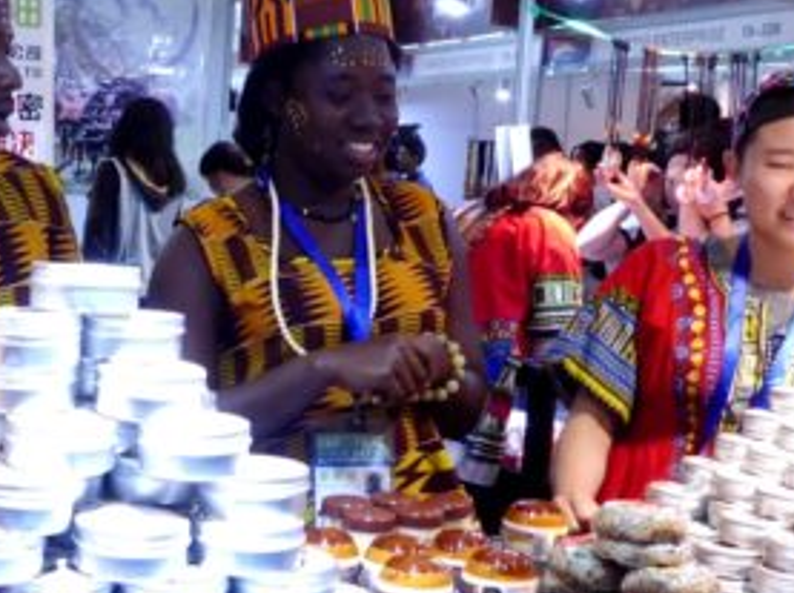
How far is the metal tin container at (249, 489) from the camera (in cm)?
83.1
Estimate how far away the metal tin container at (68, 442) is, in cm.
80.6
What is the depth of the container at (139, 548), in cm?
80.5
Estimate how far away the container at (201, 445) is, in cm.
82.2
